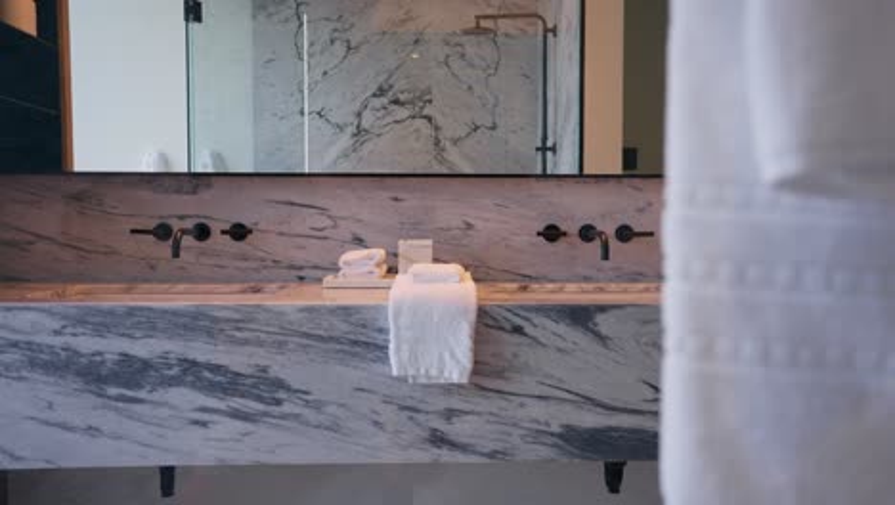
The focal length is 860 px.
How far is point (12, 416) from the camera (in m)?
2.043
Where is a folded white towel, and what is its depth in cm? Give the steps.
Location: (433, 329)
Opposite edges: (433, 284), (433, 383)
Span in the image = 383 - 284 = 99 px
True span ≈ 23.5 cm
Depth = focal length · true span / span in the image = 860 · 23.5 / 99 = 204.1 cm
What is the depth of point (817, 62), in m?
0.812
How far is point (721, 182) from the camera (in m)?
0.833
